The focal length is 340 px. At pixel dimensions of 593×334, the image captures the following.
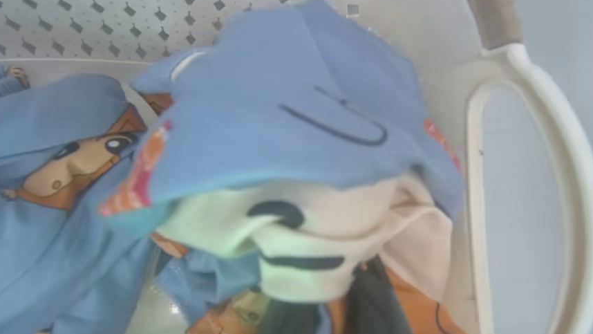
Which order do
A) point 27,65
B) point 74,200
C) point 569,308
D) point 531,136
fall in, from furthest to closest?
point 531,136
point 27,65
point 74,200
point 569,308

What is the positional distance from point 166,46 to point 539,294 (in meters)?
0.349

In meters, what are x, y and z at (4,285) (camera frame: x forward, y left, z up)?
(0.125, 0.101, -0.041)

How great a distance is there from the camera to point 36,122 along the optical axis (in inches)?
5.66

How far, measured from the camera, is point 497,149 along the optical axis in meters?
0.282

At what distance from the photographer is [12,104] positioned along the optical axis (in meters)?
0.147

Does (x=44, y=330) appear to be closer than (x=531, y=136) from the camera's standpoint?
Yes

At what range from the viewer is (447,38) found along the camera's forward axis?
0.353 feet

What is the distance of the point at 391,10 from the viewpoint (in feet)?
0.400

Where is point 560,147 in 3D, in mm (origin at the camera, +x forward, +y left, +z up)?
(79, -69, 5)

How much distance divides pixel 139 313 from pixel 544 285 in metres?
0.327

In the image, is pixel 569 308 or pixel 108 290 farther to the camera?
pixel 108 290

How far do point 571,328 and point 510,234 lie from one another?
0.232 meters

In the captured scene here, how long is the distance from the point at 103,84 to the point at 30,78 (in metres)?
0.035

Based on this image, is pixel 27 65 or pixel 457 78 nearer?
pixel 457 78

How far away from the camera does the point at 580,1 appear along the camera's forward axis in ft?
1.074

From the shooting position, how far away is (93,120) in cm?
16.0

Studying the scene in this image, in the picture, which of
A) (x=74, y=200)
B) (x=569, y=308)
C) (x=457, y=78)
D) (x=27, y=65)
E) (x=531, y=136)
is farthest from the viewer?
(x=531, y=136)

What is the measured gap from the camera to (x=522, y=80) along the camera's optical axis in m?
0.087

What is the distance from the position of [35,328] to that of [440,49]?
18.5 cm

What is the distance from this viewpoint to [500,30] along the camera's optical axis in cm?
9.1

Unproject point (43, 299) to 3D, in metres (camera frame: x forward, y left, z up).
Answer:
(0.135, 0.095, -0.050)

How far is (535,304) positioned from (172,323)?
300 millimetres
